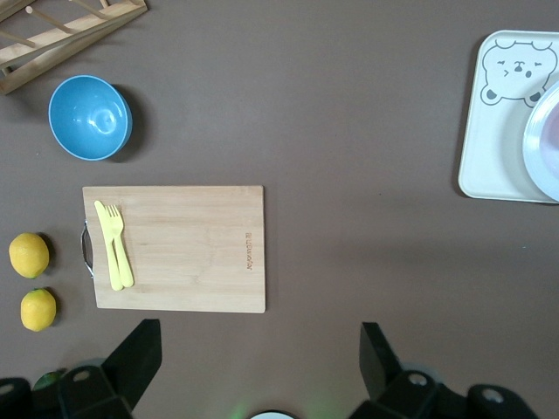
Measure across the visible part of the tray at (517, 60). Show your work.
True span ≈ 27.0 cm
Edge pixels: (507, 199), (510, 31)
Span in the image = √((510 − 507)² + (199 − 31)²) = 168 px
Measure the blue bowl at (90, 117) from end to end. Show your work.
True span ≈ 13.0 cm
Edge pixels: (57, 141), (119, 94)
Span in the image = √((119 − 57)² + (141 − 94)²) = 78 px
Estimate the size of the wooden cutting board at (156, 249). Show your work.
True span ≈ 32.4 cm
Edge pixels: (93, 249), (264, 249)
Span in the image = 264 − 93 = 171 px
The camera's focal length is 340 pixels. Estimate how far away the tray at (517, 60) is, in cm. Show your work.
Distance = focal length × true span ÷ span in the image = 340 × 27.0 ÷ 168 = 54.6 cm
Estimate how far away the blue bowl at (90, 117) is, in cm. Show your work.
Distance = focal length × true span ÷ span in the image = 340 × 13.0 ÷ 78 = 56.7 cm
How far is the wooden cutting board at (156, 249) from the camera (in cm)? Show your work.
Distance = focal length × true span ÷ span in the image = 340 × 32.4 ÷ 171 = 64.4 cm
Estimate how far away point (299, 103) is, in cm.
57.2
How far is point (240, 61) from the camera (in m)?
0.56
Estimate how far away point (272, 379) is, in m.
0.67
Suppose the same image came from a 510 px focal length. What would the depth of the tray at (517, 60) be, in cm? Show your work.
Distance = focal length × true span ÷ span in the image = 510 × 27.0 ÷ 168 = 82.0 cm
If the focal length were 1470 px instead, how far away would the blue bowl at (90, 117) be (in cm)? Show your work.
Distance = focal length × true span ÷ span in the image = 1470 × 13.0 ÷ 78 = 245.0 cm
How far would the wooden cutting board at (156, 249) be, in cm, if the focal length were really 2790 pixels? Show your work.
Distance = focal length × true span ÷ span in the image = 2790 × 32.4 ÷ 171 = 528.6 cm
